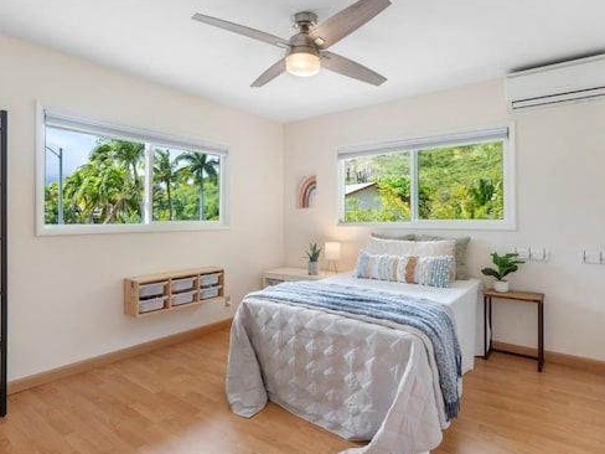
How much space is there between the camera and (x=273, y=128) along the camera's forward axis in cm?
474

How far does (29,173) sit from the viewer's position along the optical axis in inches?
104

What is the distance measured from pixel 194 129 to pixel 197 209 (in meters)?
0.81

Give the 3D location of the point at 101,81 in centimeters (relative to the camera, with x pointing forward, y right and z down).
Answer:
(303, -165, -119)

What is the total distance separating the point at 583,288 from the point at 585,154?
106 cm

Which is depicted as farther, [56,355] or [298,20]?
[56,355]

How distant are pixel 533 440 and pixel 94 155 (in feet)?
12.0

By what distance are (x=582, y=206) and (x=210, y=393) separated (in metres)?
3.17

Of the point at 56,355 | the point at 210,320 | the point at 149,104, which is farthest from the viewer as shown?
the point at 210,320

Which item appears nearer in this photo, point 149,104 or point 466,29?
point 466,29

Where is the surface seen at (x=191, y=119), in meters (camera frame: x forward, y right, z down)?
(3.74, -1.12, -1.08)

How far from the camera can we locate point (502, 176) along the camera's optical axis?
341 cm

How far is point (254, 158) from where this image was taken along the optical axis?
448 centimetres

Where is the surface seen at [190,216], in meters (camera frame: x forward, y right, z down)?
(3.87, -1.16, -0.11)

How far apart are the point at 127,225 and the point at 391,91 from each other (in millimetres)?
2756

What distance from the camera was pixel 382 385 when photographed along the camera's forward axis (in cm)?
196

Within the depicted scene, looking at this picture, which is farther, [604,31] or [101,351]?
[101,351]

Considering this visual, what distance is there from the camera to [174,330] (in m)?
3.63

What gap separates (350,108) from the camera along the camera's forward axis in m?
4.25

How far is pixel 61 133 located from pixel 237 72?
148 centimetres

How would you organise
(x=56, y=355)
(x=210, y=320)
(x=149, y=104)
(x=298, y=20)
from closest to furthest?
(x=298, y=20), (x=56, y=355), (x=149, y=104), (x=210, y=320)

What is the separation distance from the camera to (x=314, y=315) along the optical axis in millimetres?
2242

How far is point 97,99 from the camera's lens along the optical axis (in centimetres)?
301
